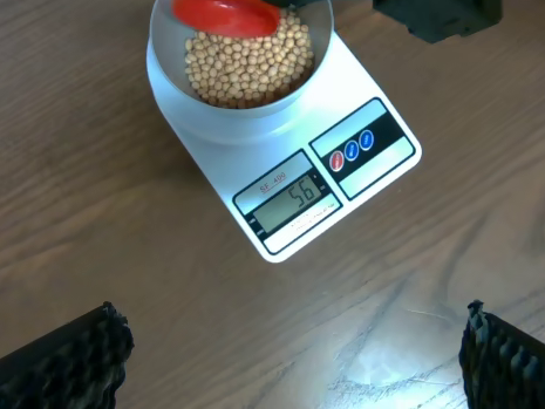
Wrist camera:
For alignment with the bowl located at (x=170, y=87), would you move the gripper left or right? Reply in plain English.
Hmm, left.

Measure the gap from the fingertips to the scale located at (x=382, y=151). Measure in meters. Reply in plain English.
Close to 0.227 metres.

From the tips of the fingers, how far is it to the soybeans located at (x=246, y=59) (meters)? Reply in plain English.
It's 0.229 metres.

From the wrist camera's point of view, how high or low is the bowl located at (x=170, y=87) relative to the gripper's aim (meters)? Reply in plain English.
Nudge it 0.027 metres up.

What's the approach distance from the fingertips to the bowl located at (x=170, y=87) (meters)? Reply in plain English.
The bowl located at (x=170, y=87) is 0.189 metres ahead.

